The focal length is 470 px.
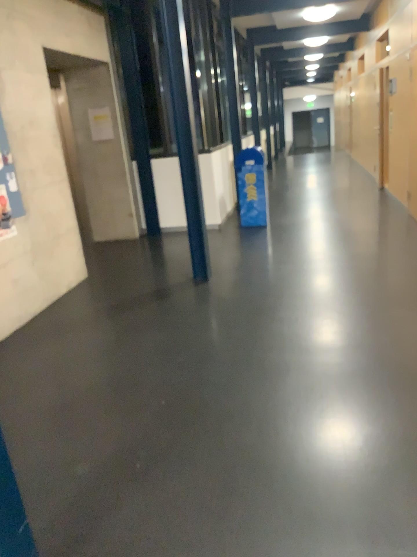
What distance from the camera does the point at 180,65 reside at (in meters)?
4.07

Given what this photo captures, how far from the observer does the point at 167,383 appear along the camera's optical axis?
281cm

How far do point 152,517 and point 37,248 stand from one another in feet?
9.62

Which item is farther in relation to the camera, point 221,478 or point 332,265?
point 332,265

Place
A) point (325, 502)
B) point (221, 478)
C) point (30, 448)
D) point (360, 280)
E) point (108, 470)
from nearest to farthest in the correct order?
1. point (325, 502)
2. point (221, 478)
3. point (108, 470)
4. point (30, 448)
5. point (360, 280)

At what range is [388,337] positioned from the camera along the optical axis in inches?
119

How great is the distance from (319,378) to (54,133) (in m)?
3.55

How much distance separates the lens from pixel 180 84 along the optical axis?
4098 millimetres

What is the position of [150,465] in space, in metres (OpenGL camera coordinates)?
(-0.26, -0.87, -2.12)

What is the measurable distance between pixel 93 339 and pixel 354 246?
2918 millimetres

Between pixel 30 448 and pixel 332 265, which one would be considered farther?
pixel 332 265

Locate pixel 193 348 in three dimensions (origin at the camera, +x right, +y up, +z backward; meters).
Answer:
(-0.10, -0.52, -3.22)

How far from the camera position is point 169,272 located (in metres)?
4.87

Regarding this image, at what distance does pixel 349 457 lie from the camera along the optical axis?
6.66 ft

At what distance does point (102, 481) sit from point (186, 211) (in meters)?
2.76

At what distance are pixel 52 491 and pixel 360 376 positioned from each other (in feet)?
5.52

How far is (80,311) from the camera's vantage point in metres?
4.11

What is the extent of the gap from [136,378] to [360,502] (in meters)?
1.52

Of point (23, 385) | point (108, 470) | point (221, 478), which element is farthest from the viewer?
point (23, 385)

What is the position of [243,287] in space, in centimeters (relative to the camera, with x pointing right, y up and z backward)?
(32, -13, -424)

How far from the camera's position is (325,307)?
3621mm

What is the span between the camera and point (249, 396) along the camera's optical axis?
2.58 meters
